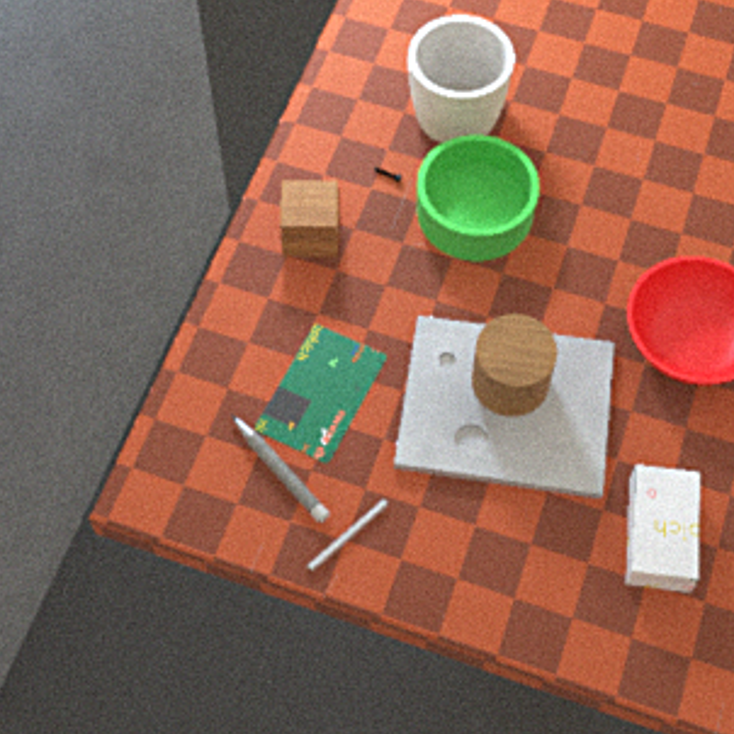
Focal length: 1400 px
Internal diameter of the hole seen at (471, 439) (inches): 0.8 inches
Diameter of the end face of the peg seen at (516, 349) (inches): 2.0 inches
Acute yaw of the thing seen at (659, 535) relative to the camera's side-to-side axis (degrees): 83 degrees
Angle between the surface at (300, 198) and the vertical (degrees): 90 degrees
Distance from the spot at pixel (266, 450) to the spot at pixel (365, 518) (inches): 3.0 inches
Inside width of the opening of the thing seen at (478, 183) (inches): 2.9 inches
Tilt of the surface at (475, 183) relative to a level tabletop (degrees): 0 degrees
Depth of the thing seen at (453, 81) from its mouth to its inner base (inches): 2.4 inches
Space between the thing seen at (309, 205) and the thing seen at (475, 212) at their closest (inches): 2.1 inches
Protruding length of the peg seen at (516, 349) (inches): 1.7 inches
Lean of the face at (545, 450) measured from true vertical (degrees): 90 degrees
